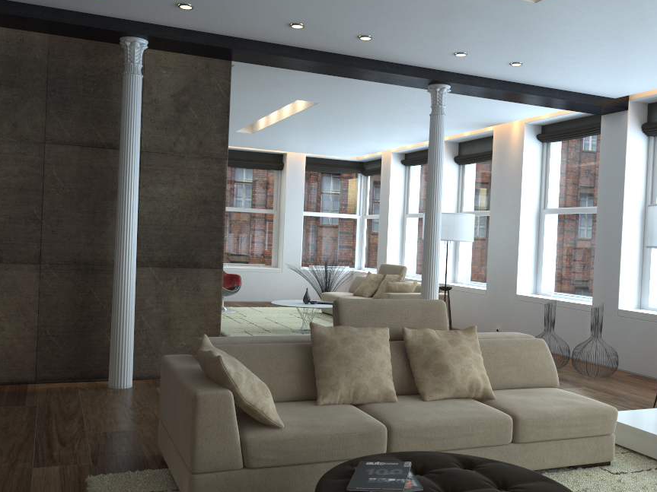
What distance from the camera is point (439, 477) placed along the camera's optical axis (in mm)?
2750

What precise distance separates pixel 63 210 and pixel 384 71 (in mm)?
3108

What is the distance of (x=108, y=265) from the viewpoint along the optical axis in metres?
5.84

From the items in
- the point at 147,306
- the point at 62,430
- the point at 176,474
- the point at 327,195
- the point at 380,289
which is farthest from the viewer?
the point at 327,195

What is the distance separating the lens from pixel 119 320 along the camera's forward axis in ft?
18.3

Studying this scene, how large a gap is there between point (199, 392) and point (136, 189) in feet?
9.74

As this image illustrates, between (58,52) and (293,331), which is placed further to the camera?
(293,331)

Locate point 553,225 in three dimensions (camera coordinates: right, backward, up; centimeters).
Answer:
(301, -899, 27)

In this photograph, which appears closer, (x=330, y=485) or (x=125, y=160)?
(x=330, y=485)

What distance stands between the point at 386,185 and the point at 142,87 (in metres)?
7.46

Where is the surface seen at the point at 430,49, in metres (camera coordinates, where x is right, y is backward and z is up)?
(0.89, -5.86, 1.71)

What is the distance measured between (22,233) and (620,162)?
6.17 metres

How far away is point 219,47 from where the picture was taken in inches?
226

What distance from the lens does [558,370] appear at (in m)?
7.25

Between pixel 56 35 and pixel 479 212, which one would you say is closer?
pixel 56 35

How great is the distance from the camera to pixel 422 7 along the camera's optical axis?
4.83 meters

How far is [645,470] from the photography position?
399 centimetres

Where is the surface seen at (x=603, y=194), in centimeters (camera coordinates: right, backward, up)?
(317, -775, 60)

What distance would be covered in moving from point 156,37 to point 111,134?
0.92 meters

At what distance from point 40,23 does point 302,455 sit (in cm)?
403

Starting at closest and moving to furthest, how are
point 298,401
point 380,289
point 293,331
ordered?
point 298,401 < point 293,331 < point 380,289

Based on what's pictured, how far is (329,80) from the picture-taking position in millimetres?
7162

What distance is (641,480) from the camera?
3.79m
